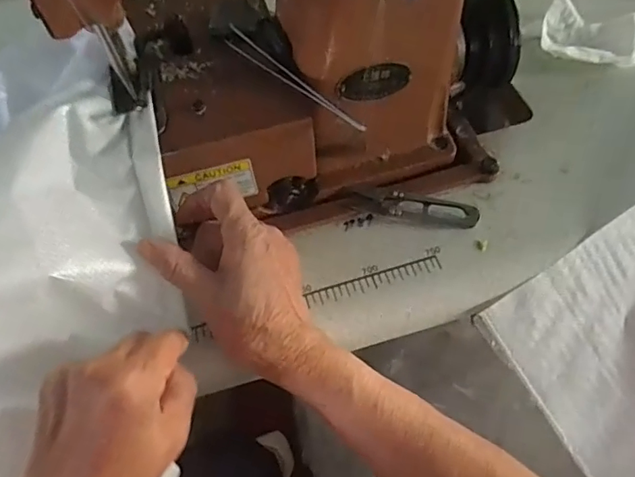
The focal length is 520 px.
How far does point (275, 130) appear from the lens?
35.4 centimetres

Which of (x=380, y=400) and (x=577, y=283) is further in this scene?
(x=577, y=283)

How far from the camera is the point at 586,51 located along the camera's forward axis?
479 millimetres

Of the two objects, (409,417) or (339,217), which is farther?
(339,217)

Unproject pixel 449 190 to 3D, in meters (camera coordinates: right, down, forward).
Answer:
(0.106, -0.038, 0.419)

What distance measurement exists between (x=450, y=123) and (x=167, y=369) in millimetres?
305

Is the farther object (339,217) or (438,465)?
(339,217)

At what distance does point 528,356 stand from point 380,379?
0.147m

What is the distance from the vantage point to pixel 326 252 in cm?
40.4

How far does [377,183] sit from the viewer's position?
42.0cm

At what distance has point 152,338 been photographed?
29.4 centimetres

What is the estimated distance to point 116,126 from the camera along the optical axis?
34.7 cm

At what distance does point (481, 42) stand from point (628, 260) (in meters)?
0.201

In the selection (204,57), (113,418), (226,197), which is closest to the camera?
(113,418)

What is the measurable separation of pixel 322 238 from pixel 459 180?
12.1 centimetres

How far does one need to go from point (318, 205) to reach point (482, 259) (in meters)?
0.132

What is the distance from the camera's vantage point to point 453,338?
2.714 feet

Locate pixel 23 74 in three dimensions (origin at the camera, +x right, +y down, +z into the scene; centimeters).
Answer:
(-20.3, -11.3, 36.2)

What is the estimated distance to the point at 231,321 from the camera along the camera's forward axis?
1.034 ft

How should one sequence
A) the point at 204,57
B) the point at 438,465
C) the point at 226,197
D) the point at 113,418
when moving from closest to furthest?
the point at 113,418
the point at 438,465
the point at 226,197
the point at 204,57

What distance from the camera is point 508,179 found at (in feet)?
1.379

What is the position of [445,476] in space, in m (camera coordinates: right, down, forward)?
(0.072, 0.133, 0.293)

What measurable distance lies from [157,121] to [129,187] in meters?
0.049
